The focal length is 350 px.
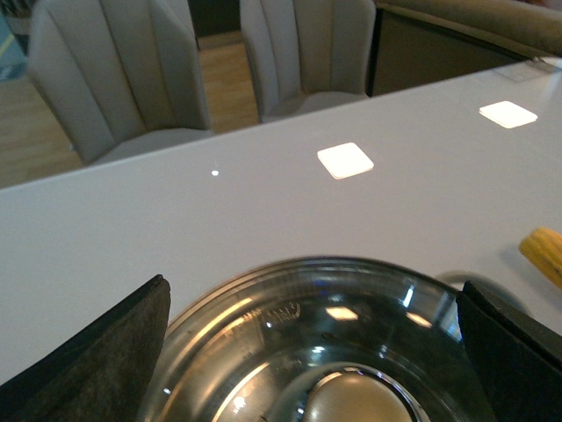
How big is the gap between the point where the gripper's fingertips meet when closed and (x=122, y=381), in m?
0.05

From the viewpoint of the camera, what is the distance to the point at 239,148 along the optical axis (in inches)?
23.89

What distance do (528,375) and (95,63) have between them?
1320 millimetres

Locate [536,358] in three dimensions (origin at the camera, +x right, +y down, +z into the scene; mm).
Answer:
(54, 30, 73)

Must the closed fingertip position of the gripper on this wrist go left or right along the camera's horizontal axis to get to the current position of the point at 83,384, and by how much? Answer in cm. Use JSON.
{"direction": "left", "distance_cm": 4.5}

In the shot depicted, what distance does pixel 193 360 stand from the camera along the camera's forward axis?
0.691ft

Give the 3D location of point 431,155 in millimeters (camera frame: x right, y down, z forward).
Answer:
(243, -99, 560)

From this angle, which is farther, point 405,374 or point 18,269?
point 18,269

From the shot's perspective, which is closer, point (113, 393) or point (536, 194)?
point (113, 393)

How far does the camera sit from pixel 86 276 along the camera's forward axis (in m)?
0.43

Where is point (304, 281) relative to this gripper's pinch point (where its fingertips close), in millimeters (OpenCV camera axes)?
(7, 22, 130)

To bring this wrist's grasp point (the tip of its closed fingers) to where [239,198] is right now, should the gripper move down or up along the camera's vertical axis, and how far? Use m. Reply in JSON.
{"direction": "up", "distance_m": 0.048}

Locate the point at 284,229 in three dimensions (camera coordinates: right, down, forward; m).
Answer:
(0.005, 0.017, 0.462)

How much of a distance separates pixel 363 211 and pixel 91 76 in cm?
105.6

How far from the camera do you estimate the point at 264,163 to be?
0.57 meters

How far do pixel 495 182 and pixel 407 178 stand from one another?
0.12m

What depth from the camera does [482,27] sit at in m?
1.25

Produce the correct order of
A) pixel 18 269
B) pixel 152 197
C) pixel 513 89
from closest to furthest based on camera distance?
pixel 18 269 < pixel 152 197 < pixel 513 89

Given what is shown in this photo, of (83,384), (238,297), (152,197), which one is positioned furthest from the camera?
(152,197)

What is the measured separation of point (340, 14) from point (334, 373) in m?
1.35

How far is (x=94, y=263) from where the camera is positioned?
0.45m

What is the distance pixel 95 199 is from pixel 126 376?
527 millimetres

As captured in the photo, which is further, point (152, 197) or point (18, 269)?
point (152, 197)

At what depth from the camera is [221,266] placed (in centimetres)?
42.4

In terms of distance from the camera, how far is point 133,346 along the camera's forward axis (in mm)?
80

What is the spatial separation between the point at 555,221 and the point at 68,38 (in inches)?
50.19

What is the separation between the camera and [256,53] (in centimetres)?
114.6
